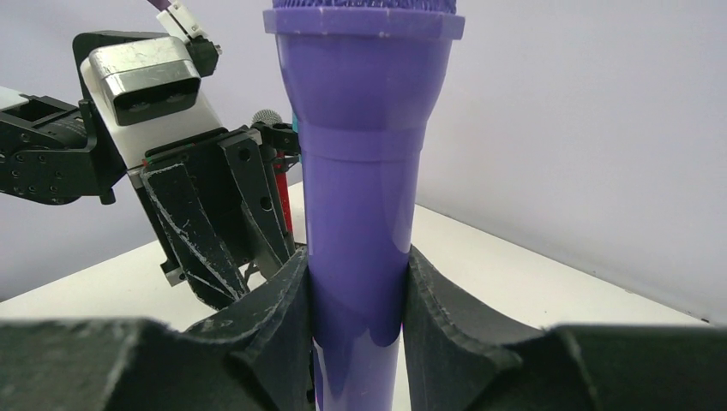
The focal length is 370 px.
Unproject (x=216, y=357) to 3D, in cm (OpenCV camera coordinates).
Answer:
(-1.9, 1.9, 4.6)

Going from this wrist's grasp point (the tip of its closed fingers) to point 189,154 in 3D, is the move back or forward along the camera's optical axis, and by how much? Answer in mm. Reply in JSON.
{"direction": "forward", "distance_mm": 58}

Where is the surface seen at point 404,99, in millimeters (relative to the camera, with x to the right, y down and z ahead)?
(9, -26, 88)

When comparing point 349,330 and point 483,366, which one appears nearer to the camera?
point 483,366

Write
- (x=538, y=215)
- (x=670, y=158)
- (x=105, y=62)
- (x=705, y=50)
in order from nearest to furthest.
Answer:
(x=105, y=62) < (x=705, y=50) < (x=670, y=158) < (x=538, y=215)

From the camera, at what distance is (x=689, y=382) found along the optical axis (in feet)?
0.101

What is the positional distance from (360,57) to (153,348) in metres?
0.067

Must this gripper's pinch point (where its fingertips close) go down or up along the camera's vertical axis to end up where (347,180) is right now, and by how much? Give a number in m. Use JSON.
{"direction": "up", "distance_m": 0.025}

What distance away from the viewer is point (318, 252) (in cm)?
11.2

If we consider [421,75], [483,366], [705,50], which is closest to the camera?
[483,366]

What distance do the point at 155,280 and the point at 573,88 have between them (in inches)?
27.78

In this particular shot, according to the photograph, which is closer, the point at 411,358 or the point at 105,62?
the point at 411,358

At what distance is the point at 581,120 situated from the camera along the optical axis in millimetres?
489

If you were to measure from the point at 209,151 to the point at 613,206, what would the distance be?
51.6 cm

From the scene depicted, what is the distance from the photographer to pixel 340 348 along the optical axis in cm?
12.4

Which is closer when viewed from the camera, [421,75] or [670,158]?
[421,75]

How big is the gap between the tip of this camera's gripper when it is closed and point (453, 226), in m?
0.563

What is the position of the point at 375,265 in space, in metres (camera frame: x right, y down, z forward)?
(0.003, 0.017, 0.110)

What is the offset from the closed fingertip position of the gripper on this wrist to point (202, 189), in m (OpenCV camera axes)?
(-0.092, -0.029, 0.064)

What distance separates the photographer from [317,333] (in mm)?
127

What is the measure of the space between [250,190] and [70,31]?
64.4 cm

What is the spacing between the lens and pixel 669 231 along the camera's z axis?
458mm

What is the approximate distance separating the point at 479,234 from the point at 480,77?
0.864 ft

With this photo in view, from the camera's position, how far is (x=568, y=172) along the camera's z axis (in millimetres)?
527

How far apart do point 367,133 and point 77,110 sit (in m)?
0.318

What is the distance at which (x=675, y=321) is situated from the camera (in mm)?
447

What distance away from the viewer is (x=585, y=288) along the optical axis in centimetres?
51.0
